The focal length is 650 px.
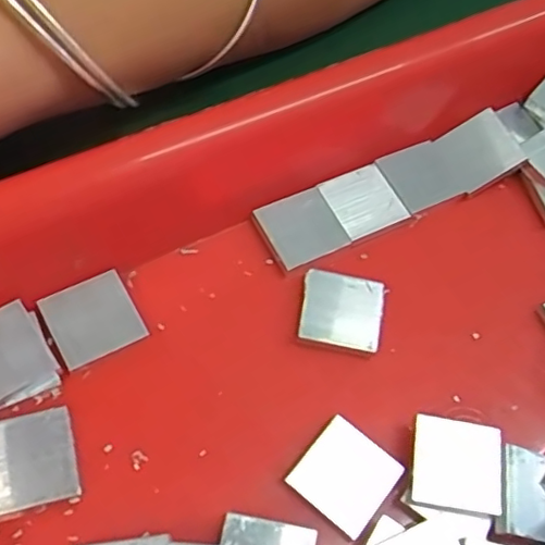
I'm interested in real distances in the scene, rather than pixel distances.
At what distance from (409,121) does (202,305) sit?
8.8cm

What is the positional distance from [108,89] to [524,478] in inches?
5.28

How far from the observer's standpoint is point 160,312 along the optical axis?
6.44 inches

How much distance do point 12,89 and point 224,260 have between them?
64 millimetres

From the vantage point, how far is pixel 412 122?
7.86 inches

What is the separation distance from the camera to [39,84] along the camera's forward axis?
14.7cm

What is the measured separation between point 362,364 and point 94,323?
0.220 ft

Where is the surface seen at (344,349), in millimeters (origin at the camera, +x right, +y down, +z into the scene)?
(18, 19, 162)

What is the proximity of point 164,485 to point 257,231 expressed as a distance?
7.0cm

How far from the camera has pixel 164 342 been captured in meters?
0.161

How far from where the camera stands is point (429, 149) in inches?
7.53

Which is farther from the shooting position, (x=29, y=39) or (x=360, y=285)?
(x=360, y=285)

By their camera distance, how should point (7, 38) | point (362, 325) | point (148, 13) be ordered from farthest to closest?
point (148, 13), point (362, 325), point (7, 38)

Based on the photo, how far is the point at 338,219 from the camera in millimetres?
177

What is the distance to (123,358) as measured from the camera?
15.7cm

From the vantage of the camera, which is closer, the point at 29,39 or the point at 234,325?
the point at 29,39

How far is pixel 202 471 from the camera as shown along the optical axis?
0.483 feet

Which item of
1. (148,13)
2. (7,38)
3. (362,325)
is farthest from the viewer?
(148,13)

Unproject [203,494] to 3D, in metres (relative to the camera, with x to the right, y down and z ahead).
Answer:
(-0.015, 0.050, 0.144)

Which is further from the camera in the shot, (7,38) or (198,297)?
(198,297)

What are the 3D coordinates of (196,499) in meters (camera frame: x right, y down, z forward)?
(-0.017, 0.051, 0.143)

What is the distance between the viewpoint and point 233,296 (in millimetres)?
168

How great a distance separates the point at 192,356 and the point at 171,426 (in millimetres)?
18
